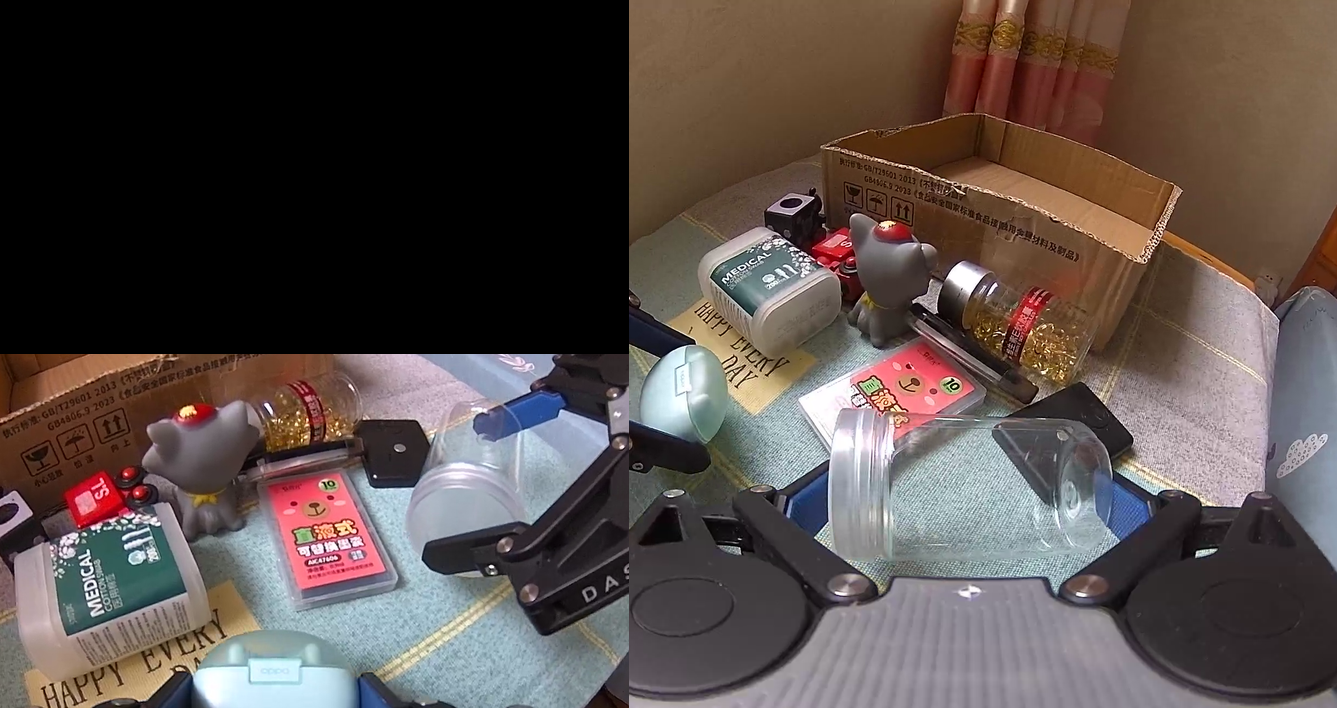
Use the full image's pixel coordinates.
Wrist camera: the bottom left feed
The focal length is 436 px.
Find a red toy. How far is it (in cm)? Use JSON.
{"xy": [95, 493], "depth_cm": 23.1}
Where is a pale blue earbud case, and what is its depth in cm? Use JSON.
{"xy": [274, 700], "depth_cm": 13.5}
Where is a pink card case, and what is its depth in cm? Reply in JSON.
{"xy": [328, 536], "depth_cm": 22.8}
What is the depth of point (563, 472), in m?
0.28
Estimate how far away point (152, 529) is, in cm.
19.3
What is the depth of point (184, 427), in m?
0.20
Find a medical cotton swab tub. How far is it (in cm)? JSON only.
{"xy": [106, 589], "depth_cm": 17.3}
